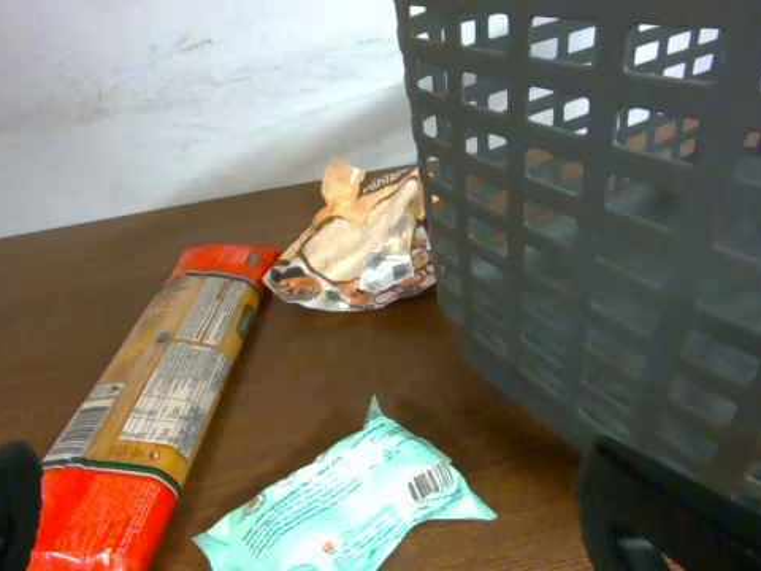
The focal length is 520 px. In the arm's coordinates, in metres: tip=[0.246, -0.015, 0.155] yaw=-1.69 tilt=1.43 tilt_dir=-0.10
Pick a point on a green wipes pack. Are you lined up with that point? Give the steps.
Green wipes pack: pixel (333, 516)
Spot straight below the gripper: below the picture
Gap right in the picture ≈ -0.013 m
Gap up in the picture ≈ 0.074 m
Picture right, in the arm's axes = (cos(yaw), sin(yaw)) = (cos(-1.69), sin(-1.69)) = (-0.119, -0.993)
Picture up, in the arm's axes = (-sin(yaw), cos(yaw)) = (0.993, -0.119)
Move = gap right × picture right + gap up × picture up = -0.013 × (-0.119, -0.993) + 0.074 × (0.993, -0.119) = (0.075, 0.004) m
Goal = tip + move = (0.246, -0.015) + (0.075, 0.004) = (0.321, -0.011) m
Length of the move = √(0.075² + 0.004²) = 0.075 m
Lined up (within 0.02 m)? 0.075 ≥ 0.02, so no
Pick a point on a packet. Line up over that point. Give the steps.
Packet: pixel (119, 459)
Spot straight below the gripper: below the picture
Gap right in the picture ≈ -0.129 m
Gap up in the picture ≈ 0.117 m
Picture right, in the arm's axes = (cos(yaw), sin(yaw)) = (cos(-1.69), sin(-1.69)) = (-0.119, -0.993)
Picture up, in the arm's axes = (-sin(yaw), cos(yaw)) = (0.993, -0.119)
Move = gap right × picture right + gap up × picture up = -0.129 × (-0.119, -0.993) + 0.117 × (0.993, -0.119) = (0.132, 0.114) m
Goal = tip + move = (0.246, -0.015) + (0.132, 0.114) = (0.378, 0.099) m
Length of the move = √(0.132² + 0.114²) = 0.174 m
Lined up before the move (within 0.02 m)? 0.174 ≥ 0.02, so no
